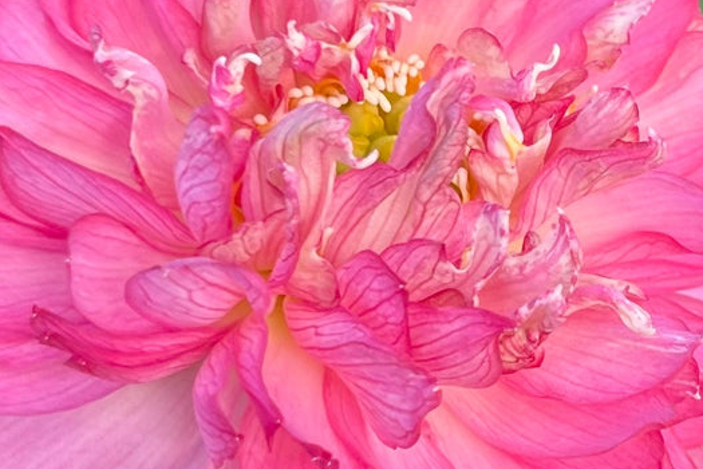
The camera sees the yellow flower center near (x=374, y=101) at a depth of 29.7cm.
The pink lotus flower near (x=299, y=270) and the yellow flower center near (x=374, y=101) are 4.1cm apart.
